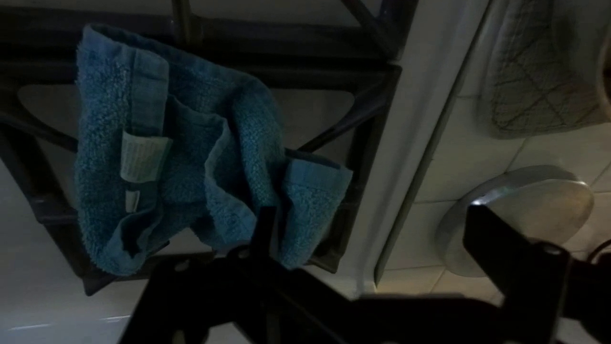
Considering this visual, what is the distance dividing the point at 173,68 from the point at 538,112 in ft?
0.836

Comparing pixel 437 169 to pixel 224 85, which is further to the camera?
pixel 437 169

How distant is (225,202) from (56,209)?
150 millimetres

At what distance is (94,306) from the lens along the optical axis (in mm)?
372

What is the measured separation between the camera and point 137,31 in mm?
190

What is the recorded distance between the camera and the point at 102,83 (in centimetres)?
17.4

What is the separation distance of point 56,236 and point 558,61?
0.398m

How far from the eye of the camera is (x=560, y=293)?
0.088m

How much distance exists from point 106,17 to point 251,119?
0.093 meters

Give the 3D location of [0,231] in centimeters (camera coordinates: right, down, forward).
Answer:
(-24.6, 4.6, 28.2)

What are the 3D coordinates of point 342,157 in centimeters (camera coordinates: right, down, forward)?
(2.9, -1.4, 28.7)

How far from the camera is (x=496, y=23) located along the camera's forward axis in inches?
8.60

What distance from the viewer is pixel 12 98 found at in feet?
0.645

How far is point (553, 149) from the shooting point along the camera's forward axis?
0.306m

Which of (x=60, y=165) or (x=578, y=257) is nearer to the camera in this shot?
(x=60, y=165)

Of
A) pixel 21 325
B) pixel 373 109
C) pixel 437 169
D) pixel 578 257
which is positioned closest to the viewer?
pixel 373 109

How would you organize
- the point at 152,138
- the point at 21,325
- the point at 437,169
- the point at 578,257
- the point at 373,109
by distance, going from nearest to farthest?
the point at 152,138 < the point at 373,109 < the point at 437,169 < the point at 21,325 < the point at 578,257

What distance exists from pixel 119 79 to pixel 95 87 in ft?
0.044

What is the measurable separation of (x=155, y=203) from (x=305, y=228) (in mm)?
99

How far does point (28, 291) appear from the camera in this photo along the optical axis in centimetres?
33.9

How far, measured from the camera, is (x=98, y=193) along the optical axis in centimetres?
20.9

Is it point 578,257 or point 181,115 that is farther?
point 578,257

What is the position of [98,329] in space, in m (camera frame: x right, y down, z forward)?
(-0.241, 0.180, 0.405)
